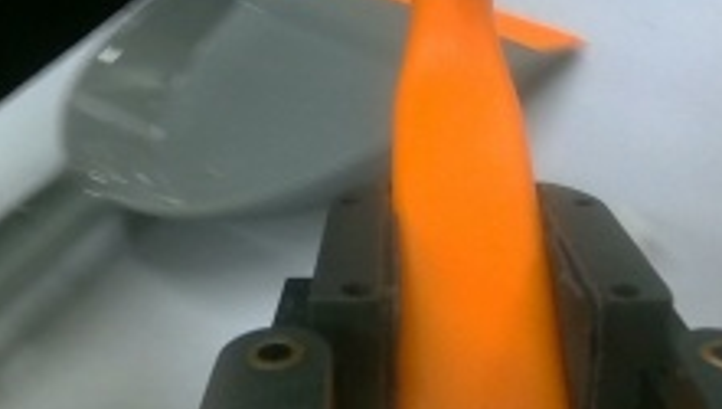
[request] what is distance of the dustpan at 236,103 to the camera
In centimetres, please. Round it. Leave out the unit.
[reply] 29
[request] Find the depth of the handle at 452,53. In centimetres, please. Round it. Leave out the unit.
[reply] 10
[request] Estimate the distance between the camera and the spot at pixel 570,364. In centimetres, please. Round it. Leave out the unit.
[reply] 8
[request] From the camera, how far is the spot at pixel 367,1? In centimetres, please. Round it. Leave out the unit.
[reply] 30
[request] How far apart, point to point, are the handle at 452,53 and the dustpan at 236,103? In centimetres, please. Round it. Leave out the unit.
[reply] 20
